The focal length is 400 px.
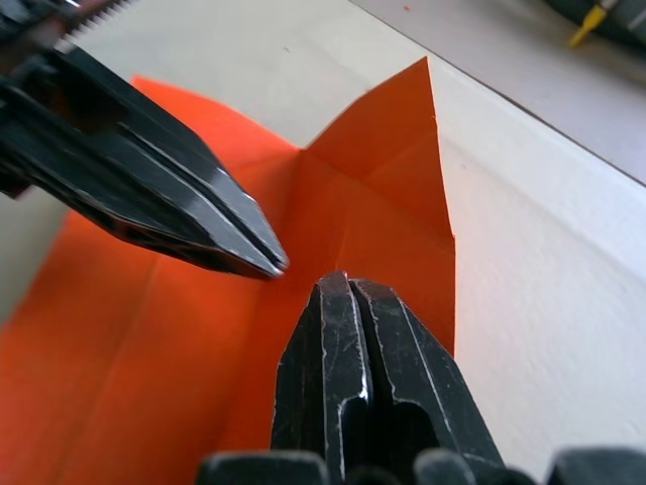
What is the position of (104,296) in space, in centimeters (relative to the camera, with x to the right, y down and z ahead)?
(-7.0, 1.8, 12.6)

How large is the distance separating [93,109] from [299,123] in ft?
0.28

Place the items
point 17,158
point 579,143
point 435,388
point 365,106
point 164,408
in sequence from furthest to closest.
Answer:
1. point 579,143
2. point 365,106
3. point 164,408
4. point 17,158
5. point 435,388

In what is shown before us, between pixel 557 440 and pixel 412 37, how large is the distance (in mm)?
196

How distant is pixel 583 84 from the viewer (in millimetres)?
207

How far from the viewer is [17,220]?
13.5cm

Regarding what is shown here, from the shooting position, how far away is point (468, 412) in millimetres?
60

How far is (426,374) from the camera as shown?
6.4cm

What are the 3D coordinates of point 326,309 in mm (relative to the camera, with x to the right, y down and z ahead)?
(1, 13, 76)

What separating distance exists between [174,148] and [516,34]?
216 millimetres

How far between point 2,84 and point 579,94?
0.24 metres

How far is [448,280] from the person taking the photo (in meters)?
0.11

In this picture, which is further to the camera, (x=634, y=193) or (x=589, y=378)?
(x=634, y=193)

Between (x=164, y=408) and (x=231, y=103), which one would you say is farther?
(x=231, y=103)

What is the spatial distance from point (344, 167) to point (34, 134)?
0.10m

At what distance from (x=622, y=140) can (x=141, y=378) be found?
230mm

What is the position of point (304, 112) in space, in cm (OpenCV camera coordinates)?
(-0.8, -5.6, 17.2)

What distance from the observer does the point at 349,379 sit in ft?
0.20

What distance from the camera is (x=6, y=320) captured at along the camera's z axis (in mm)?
122

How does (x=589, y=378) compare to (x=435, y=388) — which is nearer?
(x=435, y=388)

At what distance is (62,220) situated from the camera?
0.451 ft

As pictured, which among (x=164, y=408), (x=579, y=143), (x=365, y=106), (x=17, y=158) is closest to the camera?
(x=17, y=158)

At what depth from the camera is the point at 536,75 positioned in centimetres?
20.7
